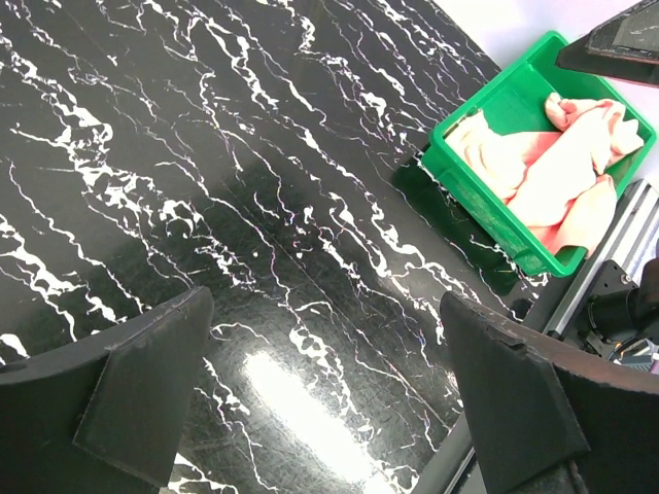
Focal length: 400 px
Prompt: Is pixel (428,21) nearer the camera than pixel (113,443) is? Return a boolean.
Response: false

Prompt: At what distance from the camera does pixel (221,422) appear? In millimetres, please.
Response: 373 mm

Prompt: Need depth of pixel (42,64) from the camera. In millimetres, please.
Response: 431 mm

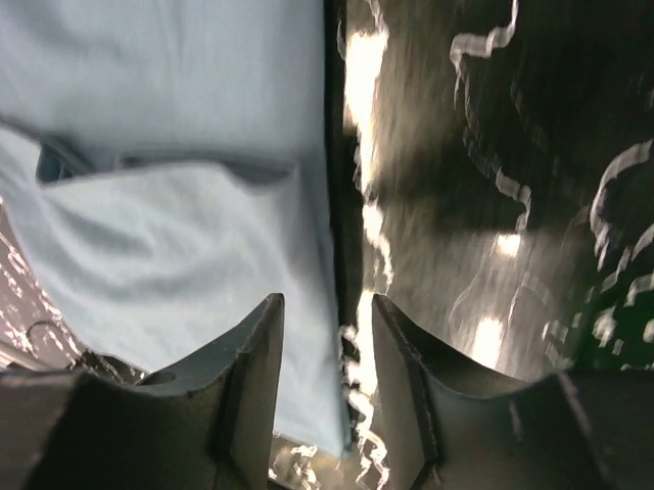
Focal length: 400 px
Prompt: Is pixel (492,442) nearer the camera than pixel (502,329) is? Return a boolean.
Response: true

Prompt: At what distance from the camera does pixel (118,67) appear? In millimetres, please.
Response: 172 mm

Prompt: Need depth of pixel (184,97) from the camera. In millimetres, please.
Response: 162 mm

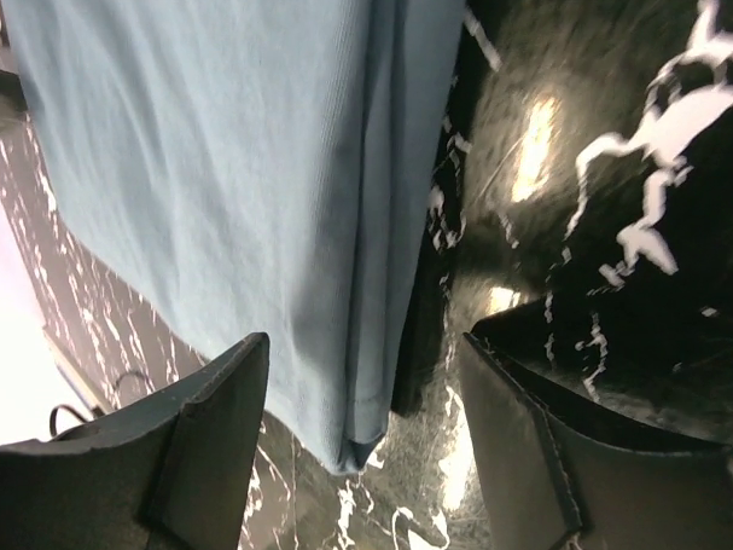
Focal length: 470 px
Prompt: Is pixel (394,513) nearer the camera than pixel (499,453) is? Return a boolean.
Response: false

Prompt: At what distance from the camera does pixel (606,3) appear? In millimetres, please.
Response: 94 mm

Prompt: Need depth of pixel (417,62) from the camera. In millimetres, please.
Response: 112 mm

